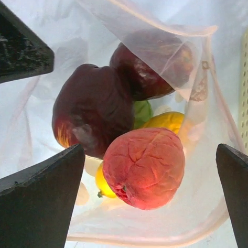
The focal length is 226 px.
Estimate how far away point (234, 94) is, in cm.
34.5
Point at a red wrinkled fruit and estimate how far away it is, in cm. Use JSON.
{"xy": [144, 166], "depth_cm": 15.4}
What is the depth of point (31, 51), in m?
0.11
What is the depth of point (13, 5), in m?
0.37
